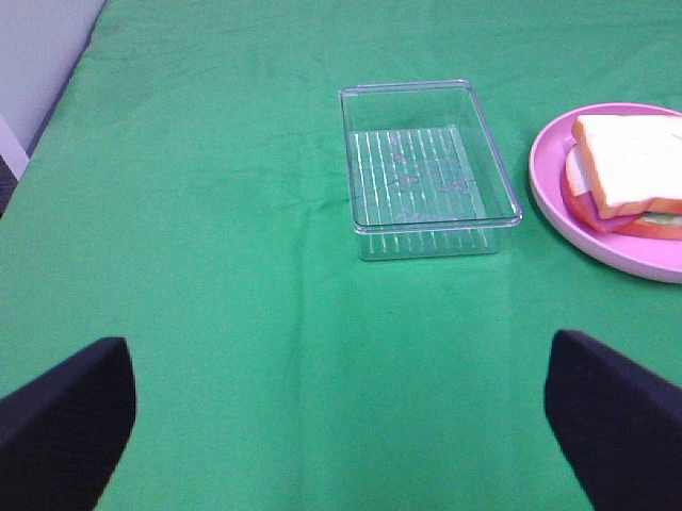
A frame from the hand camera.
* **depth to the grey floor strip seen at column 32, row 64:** 0.60 meters
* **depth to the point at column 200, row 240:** 0.47 meters
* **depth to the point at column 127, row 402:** 0.12 meters
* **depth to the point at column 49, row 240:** 0.47 meters
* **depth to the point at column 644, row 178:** 0.45 meters
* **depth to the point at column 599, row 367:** 0.10 meters
